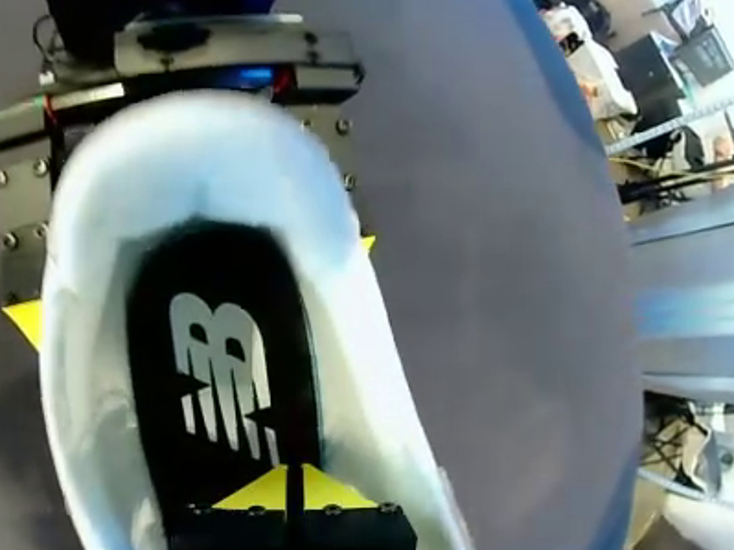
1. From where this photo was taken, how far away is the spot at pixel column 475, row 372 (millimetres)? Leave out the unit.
202
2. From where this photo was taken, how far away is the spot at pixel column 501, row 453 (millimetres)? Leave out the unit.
205
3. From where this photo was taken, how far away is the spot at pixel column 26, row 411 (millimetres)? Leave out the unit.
108
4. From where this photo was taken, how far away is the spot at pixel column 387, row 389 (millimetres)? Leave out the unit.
88
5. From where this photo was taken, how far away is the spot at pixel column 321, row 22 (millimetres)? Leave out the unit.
201
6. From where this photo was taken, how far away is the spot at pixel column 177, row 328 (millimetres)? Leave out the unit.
103
